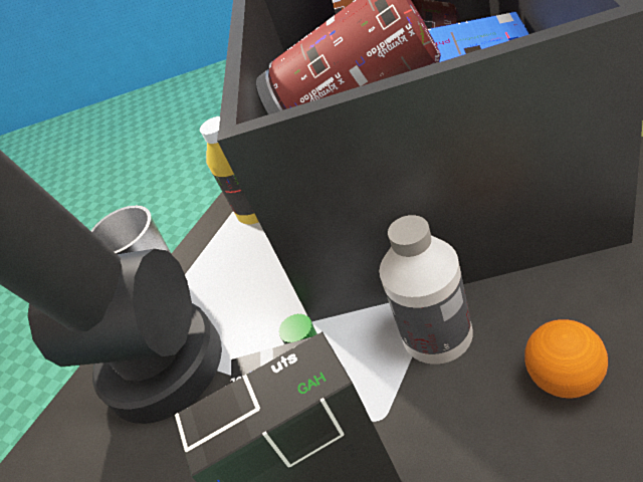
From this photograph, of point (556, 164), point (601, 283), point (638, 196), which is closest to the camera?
point (556, 164)

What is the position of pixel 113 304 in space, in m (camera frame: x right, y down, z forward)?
(-0.165, 0.050, 0.465)

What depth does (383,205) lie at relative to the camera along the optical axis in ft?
1.554

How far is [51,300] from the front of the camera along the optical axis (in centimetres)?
43.5

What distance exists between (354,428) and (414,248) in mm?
148

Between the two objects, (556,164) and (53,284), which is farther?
(556,164)

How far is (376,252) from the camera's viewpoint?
51.0cm

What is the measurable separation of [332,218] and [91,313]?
0.667 feet

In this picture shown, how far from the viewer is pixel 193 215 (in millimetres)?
2293

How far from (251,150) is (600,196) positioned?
28.6 centimetres

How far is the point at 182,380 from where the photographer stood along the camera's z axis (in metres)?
0.523

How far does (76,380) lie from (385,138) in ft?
1.352

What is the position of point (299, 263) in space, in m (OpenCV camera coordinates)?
(-0.019, 0.020, 0.513)

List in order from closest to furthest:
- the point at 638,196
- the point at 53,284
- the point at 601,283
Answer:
the point at 53,284
the point at 601,283
the point at 638,196

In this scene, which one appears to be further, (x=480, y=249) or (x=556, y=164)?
(x=480, y=249)

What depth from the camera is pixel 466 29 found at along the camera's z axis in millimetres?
611

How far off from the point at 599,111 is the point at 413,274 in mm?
179

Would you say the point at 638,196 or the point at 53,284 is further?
the point at 638,196

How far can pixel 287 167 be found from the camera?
0.442m

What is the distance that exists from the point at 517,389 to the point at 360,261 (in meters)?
0.164

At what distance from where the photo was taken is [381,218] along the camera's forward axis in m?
0.483

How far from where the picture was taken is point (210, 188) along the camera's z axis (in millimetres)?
2389

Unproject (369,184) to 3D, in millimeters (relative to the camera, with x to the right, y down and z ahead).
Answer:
(37, -44, 458)
